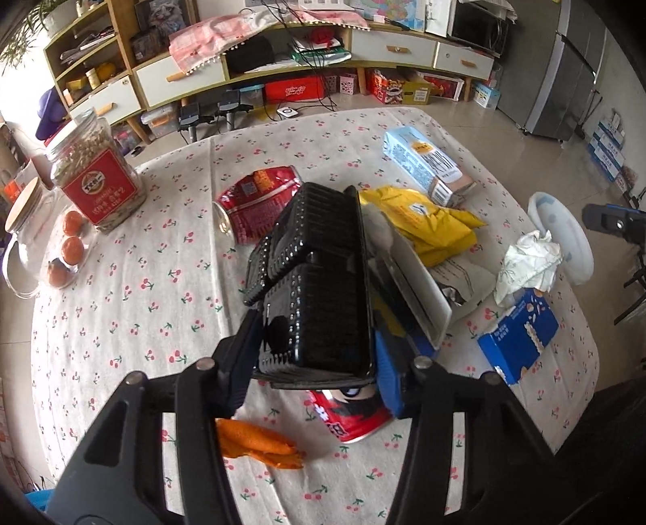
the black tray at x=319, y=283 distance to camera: 11.0 centimetres
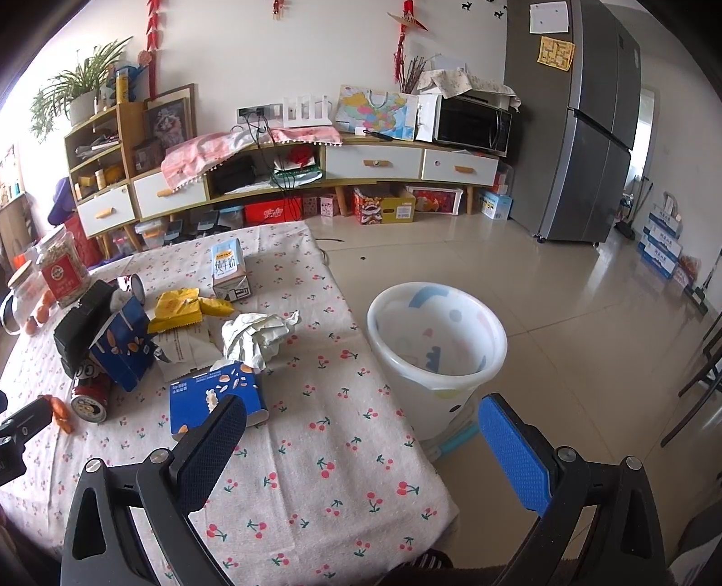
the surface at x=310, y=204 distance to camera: 135.1 centimetres
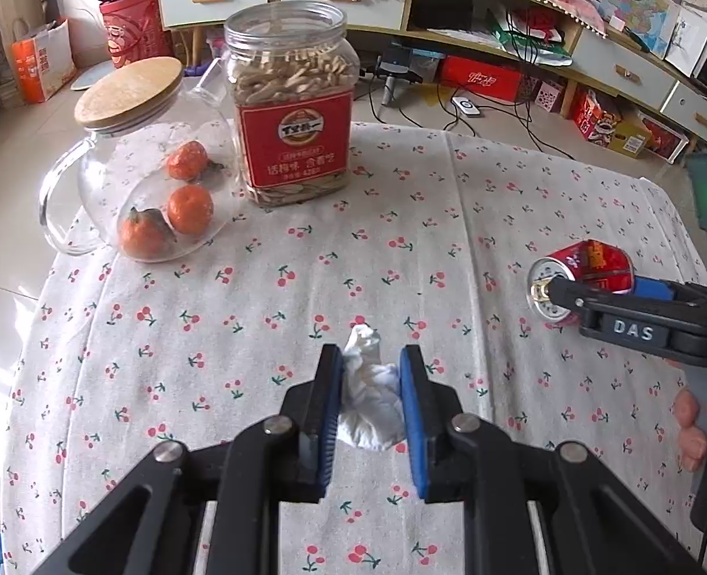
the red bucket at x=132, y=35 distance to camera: 80.6 centimetres
